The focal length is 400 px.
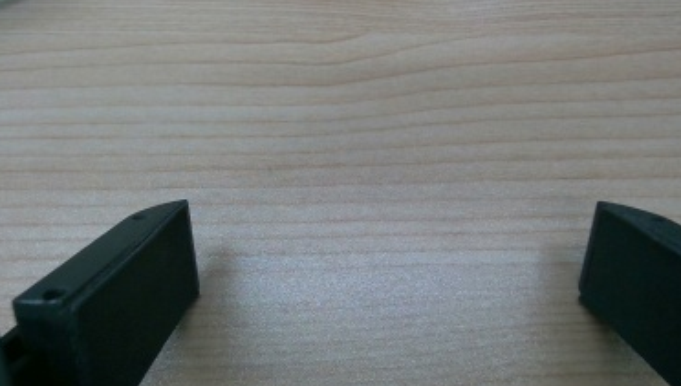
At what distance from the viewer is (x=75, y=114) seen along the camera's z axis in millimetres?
125

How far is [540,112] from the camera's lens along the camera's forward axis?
0.126m

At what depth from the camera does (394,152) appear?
0.121 metres

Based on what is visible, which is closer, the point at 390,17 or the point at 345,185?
the point at 345,185

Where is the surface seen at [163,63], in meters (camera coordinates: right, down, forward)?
(-0.059, -0.043, 0.133)

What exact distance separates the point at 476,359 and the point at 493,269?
0.023 meters

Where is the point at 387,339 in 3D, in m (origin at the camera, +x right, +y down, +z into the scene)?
(0.012, 0.036, 0.099)

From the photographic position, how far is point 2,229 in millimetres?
112

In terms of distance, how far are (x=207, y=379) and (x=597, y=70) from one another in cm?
15.3

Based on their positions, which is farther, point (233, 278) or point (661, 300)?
point (233, 278)

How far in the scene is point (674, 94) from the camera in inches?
5.08

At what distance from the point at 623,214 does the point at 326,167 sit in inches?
2.92

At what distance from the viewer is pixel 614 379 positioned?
0.094m

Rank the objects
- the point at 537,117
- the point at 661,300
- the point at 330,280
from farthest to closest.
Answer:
the point at 537,117 > the point at 330,280 > the point at 661,300

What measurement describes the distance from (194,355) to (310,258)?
36 mm

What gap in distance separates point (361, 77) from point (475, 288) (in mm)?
75

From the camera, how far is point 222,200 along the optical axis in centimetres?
11.5

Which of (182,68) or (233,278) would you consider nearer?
(233,278)

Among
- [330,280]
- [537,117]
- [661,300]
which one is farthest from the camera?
[537,117]

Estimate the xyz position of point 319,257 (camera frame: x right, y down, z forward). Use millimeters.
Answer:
(-6, 17, 108)

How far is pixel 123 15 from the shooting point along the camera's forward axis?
143 mm

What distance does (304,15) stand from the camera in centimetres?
14.2

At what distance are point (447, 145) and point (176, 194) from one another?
8.2cm
